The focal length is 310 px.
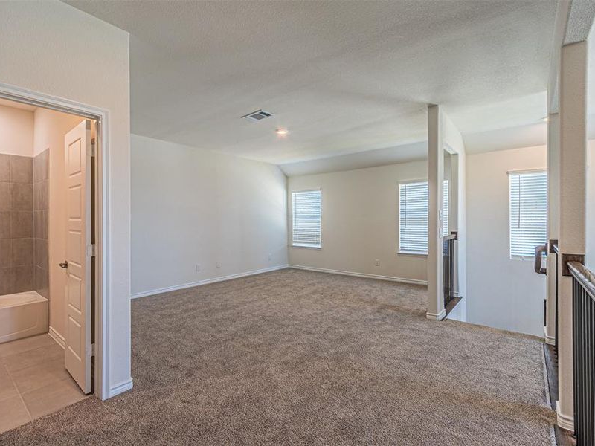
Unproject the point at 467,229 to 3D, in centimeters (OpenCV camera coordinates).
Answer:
(308, 11, 576)

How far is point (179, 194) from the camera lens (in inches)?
214

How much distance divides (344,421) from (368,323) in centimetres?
190

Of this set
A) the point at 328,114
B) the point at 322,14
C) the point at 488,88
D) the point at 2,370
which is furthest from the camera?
the point at 328,114

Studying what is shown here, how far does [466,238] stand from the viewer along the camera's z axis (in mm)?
5793

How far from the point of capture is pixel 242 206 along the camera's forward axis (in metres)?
6.66

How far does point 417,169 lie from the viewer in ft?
19.7

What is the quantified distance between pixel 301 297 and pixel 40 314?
339 cm

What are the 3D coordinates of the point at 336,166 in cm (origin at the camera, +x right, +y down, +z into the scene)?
(86, -125, 690)

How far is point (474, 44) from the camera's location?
8.11 ft

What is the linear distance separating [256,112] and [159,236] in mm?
2723

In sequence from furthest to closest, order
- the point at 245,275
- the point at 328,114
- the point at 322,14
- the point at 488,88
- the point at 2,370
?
the point at 245,275, the point at 328,114, the point at 488,88, the point at 2,370, the point at 322,14

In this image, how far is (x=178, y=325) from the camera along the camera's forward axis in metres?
3.62

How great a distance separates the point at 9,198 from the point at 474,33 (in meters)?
5.13

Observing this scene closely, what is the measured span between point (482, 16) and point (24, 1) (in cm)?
286

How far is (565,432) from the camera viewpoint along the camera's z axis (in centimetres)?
190

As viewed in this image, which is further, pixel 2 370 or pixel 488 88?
pixel 488 88

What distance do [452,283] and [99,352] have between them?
15.7 feet

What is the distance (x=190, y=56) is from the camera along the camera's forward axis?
8.26ft

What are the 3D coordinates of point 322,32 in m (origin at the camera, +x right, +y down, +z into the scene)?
(0.18, -1.39, 2.25)

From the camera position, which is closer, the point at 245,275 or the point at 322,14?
the point at 322,14

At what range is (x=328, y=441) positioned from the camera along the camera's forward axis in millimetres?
1764
